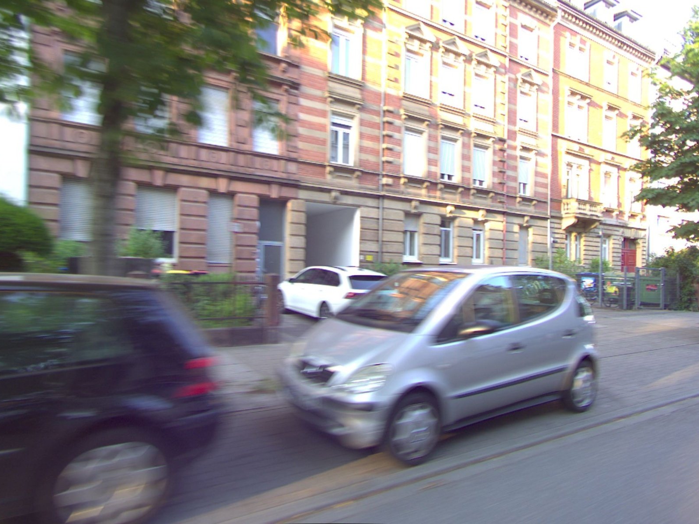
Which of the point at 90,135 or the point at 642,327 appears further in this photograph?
the point at 642,327

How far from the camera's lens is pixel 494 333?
4051 millimetres

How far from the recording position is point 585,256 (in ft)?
88.1

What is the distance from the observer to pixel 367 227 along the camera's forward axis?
18.1 m

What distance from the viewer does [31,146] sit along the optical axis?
11.7 metres

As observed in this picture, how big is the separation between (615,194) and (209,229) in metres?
26.5

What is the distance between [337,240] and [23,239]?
13.3 meters

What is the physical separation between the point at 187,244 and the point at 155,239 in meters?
2.25

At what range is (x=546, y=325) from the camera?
4.57 meters

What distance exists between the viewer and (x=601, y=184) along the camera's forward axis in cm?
2819

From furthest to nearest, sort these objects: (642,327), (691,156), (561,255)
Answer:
(561,255) > (691,156) > (642,327)

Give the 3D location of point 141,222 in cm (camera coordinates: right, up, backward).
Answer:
(-669, 123, -1362)

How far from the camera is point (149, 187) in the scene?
541 inches

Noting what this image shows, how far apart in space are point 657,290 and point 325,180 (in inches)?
576

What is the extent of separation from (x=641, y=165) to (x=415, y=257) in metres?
8.96

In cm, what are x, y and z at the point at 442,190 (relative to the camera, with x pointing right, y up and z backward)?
(436, 322, -2029)

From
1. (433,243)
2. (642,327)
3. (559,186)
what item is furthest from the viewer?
(559,186)

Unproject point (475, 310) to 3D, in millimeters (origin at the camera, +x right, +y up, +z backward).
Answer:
(1353, -501, -4656)

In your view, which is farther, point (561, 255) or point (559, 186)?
point (559, 186)

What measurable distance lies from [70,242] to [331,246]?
10.7 m

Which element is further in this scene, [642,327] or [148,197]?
[148,197]

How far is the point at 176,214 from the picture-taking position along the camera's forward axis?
13987 mm

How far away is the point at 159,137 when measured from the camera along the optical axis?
4.21 meters
